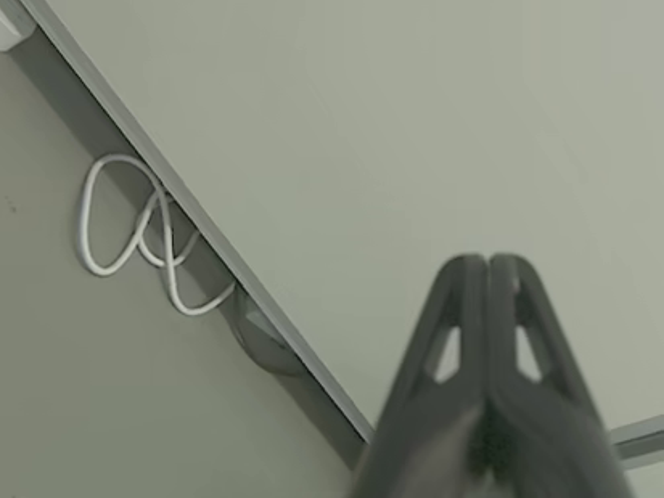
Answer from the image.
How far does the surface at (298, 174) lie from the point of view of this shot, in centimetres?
79.5 cm
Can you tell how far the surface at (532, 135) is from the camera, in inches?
27.9 in
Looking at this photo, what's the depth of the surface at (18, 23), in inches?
30.9 in
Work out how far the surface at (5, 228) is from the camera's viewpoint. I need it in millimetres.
738 mm
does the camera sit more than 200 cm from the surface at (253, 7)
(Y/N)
N
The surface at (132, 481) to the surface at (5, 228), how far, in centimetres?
24.5 cm
